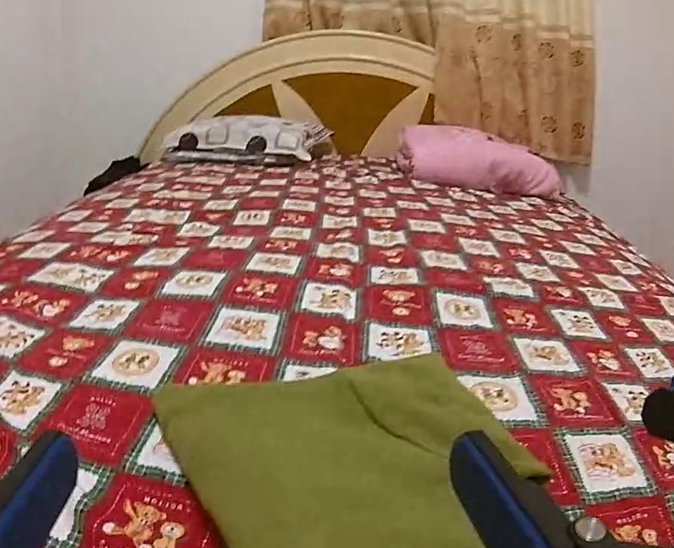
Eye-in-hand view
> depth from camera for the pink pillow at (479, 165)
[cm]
The camera is 139.9cm from the pink pillow at (479, 165).
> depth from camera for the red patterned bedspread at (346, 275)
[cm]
The camera is 67.2cm from the red patterned bedspread at (346, 275).
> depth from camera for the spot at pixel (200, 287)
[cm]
The camera is 58.4cm from the spot at pixel (200, 287).
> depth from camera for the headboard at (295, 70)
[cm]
The camera is 178.0cm from the headboard at (295, 70).
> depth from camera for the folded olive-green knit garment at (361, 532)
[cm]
The camera is 21.7cm from the folded olive-green knit garment at (361, 532).
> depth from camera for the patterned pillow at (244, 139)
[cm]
The camera is 155.8cm from the patterned pillow at (244, 139).
